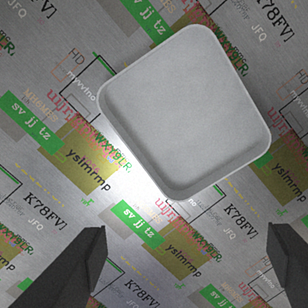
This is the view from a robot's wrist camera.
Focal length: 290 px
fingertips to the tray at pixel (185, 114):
24 cm.
